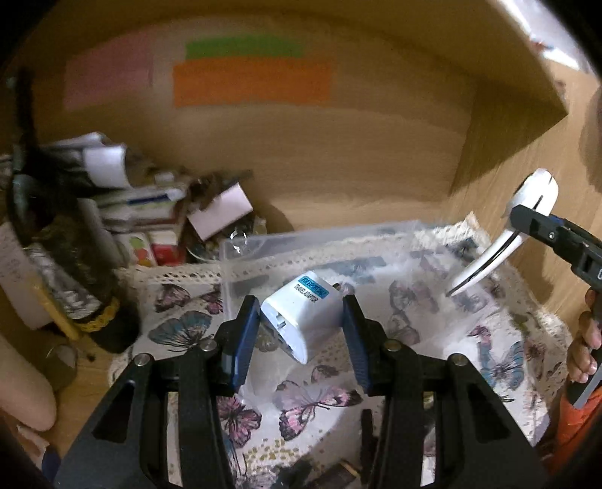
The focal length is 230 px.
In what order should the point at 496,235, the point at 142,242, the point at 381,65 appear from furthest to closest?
the point at 496,235 → the point at 381,65 → the point at 142,242

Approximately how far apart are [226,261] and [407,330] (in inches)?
8.41

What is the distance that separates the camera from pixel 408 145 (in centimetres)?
34.6

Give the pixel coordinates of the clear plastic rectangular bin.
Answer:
(240, 248)

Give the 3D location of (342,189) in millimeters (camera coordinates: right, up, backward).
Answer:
(66, 88, -367)

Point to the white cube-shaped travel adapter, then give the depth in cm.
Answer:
[305,319], 9.6 cm

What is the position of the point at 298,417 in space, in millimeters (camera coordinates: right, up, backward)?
(-3, -151, -158)

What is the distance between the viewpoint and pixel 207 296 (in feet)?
0.813

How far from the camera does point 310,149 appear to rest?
12.24 inches

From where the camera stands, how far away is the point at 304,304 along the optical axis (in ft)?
0.333

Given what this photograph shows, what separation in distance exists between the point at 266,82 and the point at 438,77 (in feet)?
0.959

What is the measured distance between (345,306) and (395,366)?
1.70 inches

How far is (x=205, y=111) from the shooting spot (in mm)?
237

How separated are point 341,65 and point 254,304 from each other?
0.309m

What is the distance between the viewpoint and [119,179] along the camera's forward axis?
0.502ft

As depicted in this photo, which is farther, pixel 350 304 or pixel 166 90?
pixel 166 90

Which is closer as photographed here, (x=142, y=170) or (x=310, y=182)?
(x=142, y=170)

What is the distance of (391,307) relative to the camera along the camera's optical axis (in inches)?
10.44

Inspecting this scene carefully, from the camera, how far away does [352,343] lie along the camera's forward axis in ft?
0.297
